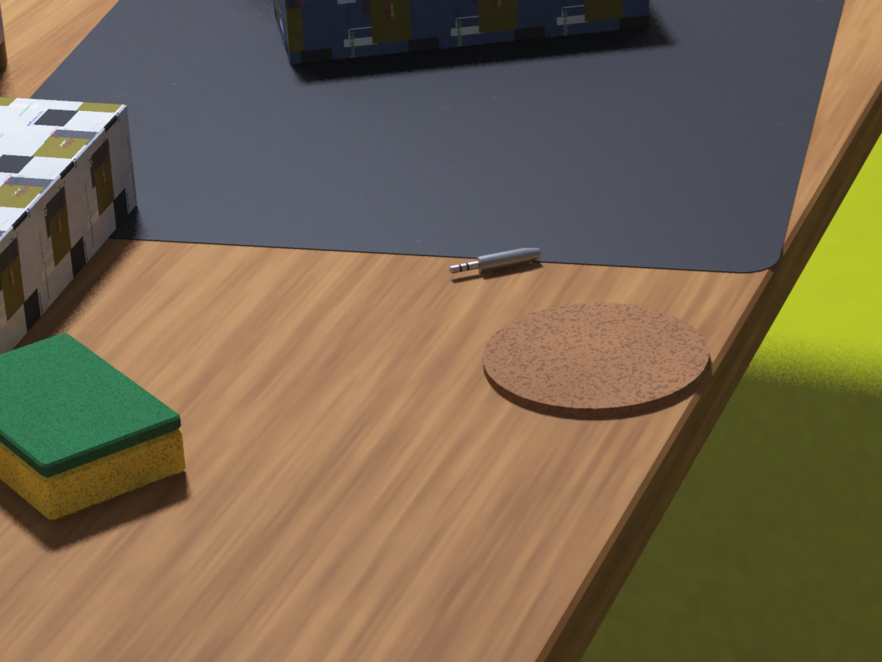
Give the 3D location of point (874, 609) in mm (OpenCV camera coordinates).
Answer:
(353, 227, 2189)

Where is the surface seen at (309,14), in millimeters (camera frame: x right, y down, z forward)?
(-71, -170, 1445)

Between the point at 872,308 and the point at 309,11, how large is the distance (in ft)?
4.348

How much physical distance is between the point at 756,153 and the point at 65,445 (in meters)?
0.433

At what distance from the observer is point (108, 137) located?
1259 mm

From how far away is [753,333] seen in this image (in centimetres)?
118.7

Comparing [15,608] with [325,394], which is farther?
[325,394]

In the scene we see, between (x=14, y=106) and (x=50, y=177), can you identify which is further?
(x=14, y=106)

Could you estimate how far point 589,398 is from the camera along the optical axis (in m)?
1.102

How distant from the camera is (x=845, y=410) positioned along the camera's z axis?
2483mm

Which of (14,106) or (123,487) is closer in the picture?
(123,487)

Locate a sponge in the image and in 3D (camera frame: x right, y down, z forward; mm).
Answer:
[79, 429], at (-142, 38, 1053)

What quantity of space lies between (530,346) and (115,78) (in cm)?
40.1

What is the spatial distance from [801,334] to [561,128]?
1.297 meters

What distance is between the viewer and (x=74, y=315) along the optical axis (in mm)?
1201

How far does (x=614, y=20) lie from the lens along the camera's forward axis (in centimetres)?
147.6

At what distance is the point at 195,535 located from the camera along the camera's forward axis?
1029 mm

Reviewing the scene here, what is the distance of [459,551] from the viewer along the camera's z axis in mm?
1010
